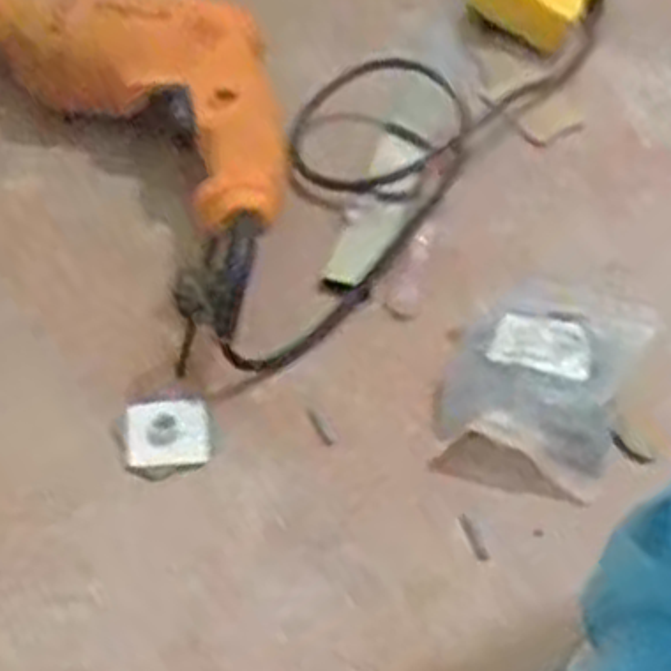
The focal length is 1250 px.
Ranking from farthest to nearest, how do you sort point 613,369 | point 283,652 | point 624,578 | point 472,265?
point 472,265 > point 613,369 > point 283,652 > point 624,578

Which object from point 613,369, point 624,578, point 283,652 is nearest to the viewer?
point 624,578

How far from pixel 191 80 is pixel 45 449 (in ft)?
0.697

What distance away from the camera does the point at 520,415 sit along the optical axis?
595 millimetres

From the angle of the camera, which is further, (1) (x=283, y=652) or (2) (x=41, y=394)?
(2) (x=41, y=394)

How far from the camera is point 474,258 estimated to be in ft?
2.234

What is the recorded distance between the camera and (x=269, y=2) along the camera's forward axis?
83.7cm

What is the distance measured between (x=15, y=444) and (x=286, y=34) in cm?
33.8

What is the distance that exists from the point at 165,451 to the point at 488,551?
0.161 meters

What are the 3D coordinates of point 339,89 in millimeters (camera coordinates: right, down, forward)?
(2, -146, 761)

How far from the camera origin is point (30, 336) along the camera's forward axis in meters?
0.659

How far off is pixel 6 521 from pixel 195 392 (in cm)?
11.3

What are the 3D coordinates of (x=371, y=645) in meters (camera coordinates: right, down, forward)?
(0.016, 0.138, 0.548)

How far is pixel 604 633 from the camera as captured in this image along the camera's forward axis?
399mm

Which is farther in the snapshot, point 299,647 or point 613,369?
point 613,369

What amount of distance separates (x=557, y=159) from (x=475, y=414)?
209 mm

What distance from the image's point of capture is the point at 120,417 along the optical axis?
62.7 cm

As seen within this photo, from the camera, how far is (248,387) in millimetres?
624

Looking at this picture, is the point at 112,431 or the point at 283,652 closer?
the point at 283,652

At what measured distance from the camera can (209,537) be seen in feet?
1.892

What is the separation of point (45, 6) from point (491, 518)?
394 mm

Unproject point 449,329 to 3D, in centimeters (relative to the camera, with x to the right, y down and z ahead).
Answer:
(5.9, -0.3, 65.6)

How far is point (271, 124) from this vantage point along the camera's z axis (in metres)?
0.725
